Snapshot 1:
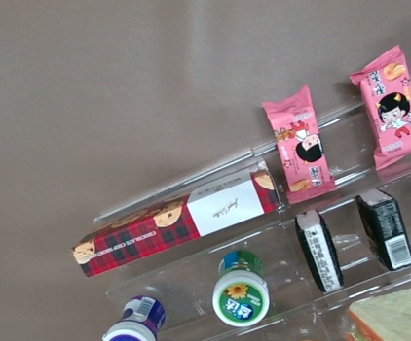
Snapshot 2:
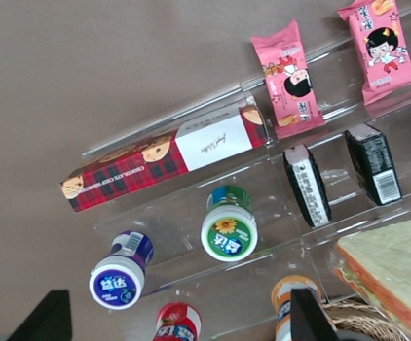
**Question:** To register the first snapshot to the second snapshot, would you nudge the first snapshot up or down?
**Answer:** Up

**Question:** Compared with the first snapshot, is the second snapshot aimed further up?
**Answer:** No

